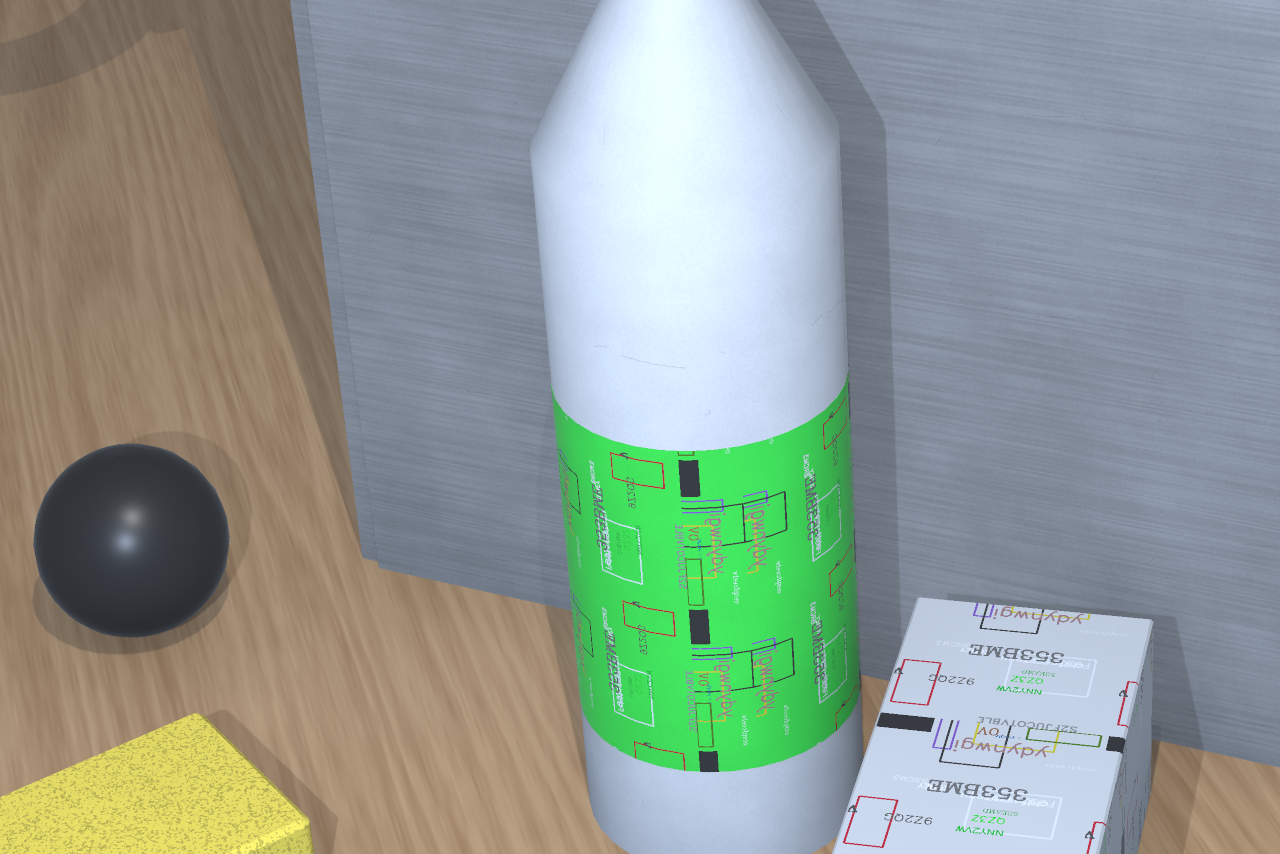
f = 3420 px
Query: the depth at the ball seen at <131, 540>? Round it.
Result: 114cm
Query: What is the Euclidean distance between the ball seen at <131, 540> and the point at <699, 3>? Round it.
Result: 32cm
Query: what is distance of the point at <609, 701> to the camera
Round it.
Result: 104cm
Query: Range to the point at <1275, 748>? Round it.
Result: 108cm
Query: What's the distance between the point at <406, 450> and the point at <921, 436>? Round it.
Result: 20cm
